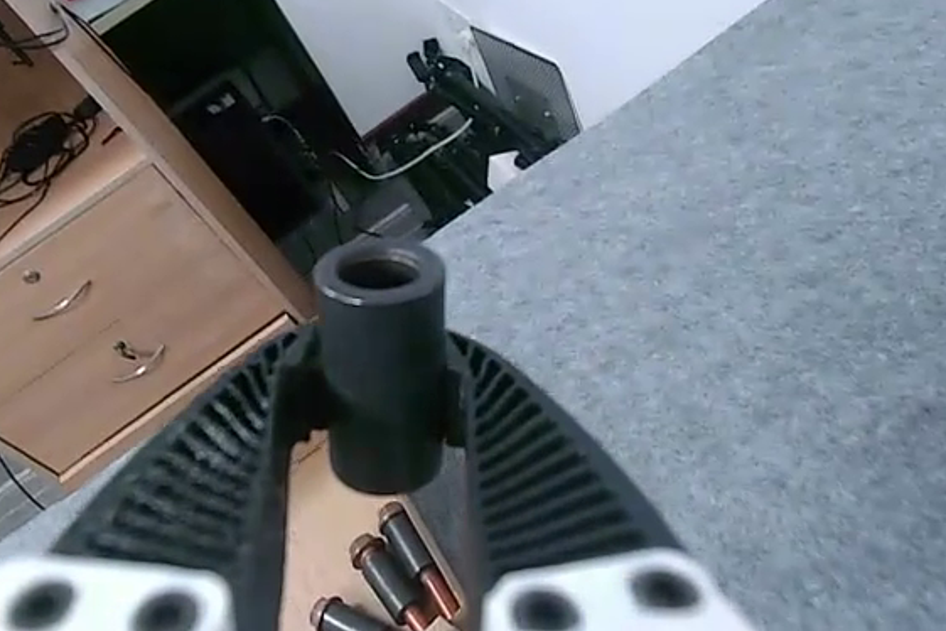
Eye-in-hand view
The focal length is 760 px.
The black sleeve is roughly 0.019 m across.
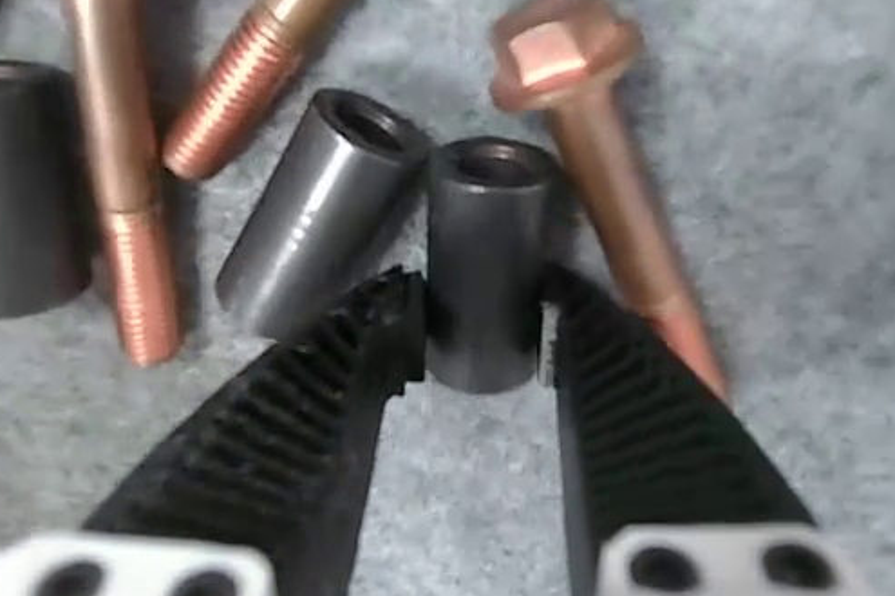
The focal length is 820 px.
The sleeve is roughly 0.017 m across.
